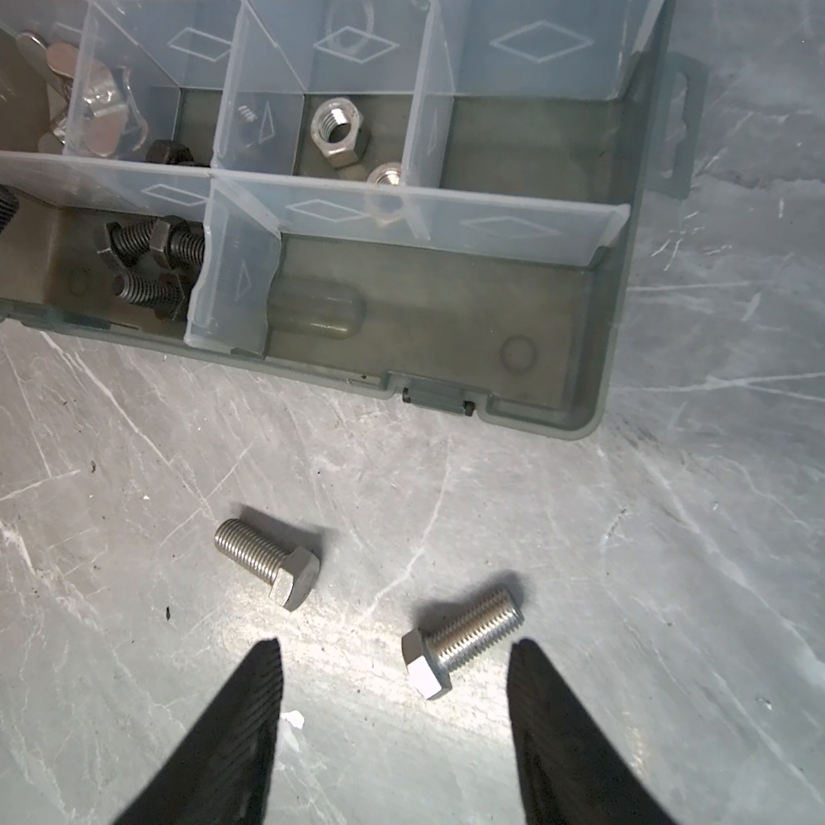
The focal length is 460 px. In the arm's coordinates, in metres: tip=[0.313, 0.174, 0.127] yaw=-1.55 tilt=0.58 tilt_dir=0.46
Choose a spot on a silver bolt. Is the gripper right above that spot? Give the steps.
Silver bolt: pixel (287, 568)
Where the gripper would land: (457, 535)
Offset right in the picture ≈ -0.070 m
Offset up in the picture ≈ -0.013 m
Picture right, in the arm's axes = (cos(yaw), sin(yaw)) = (cos(-1.55), sin(-1.55)) = (0.021, -1.000)
Picture up, in the arm's axes = (-sin(yaw), cos(yaw)) = (1.000, 0.021)
Move = offset right × picture right + offset up × picture up = -0.070 × (0.021, -1.000) + (-0.013) × (1.000, 0.021) = (-0.014, 0.070) m
Goal = tip + move = (0.313, 0.174) + (-0.014, 0.070) = (0.299, 0.244) m
Length of the move = √((-0.014)² + 0.070²) = 0.071 m
Lined up (within 0.02 m)? 0.071 ≥ 0.02, so no
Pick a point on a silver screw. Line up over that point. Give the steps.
Silver screw: pixel (438, 651)
Where the gripper would land: (457, 535)
Offset right in the picture ≈ -0.006 m
Offset up in the picture ≈ -0.041 m
Picture right, in the arm's axes = (cos(yaw), sin(yaw)) = (cos(-1.55), sin(-1.55)) = (0.021, -1.000)
Picture up, in the arm's axes = (-sin(yaw), cos(yaw)) = (1.000, 0.021)
Move = offset right × picture right + offset up × picture up = -0.006 × (0.021, -1.000) + (-0.041) × (1.000, 0.021) = (-0.041, 0.005) m
Goal = tip + move = (0.313, 0.174) + (-0.041, 0.005) = (0.272, 0.179) m
Length of the move = √((-0.041)² + 0.005²) = 0.041 m
Already lined up (within 0.02 m)? 0.041 ≥ 0.02, so no
